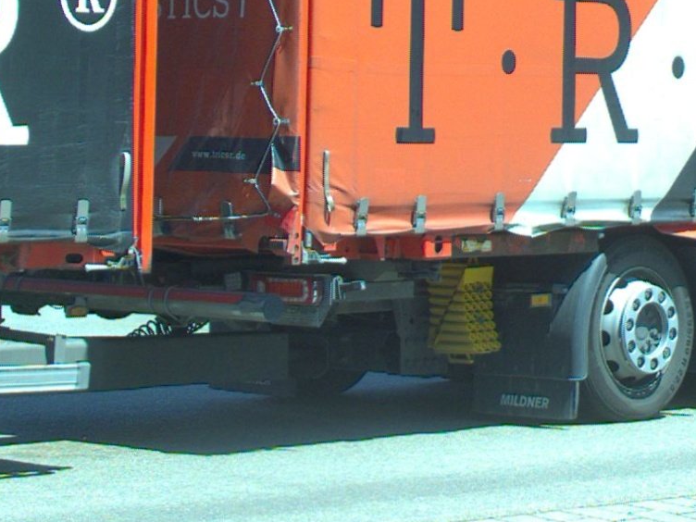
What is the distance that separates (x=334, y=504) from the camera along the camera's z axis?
11845 mm

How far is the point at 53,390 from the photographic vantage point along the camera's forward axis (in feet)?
45.3

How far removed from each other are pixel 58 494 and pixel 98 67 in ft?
5.41

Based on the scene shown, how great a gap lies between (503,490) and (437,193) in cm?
184

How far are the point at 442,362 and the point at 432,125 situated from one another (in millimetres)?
1354

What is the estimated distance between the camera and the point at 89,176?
1233 cm

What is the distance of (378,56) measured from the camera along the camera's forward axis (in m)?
13.5

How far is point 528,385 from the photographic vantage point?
1465 centimetres

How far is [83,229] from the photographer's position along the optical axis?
12.3 metres

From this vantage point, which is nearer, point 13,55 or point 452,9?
point 13,55

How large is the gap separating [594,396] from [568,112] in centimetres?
137

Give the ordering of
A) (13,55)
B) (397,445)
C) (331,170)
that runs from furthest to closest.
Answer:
(397,445), (331,170), (13,55)

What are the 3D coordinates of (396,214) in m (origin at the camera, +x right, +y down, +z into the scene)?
(0.21, -0.20, 13.58)

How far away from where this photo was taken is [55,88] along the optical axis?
12150mm

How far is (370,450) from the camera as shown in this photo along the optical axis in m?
14.0

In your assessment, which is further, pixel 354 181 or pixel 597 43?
pixel 597 43

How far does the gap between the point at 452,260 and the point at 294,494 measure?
7.15 ft

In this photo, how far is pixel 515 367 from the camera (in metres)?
14.7

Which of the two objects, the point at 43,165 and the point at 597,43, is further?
the point at 597,43

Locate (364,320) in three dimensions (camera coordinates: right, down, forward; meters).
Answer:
(0.08, 0.28, 15.09)

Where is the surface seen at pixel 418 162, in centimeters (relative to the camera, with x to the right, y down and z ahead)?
(30, -43, 1371)

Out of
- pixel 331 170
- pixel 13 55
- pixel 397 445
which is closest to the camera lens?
pixel 13 55

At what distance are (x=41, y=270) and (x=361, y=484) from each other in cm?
153
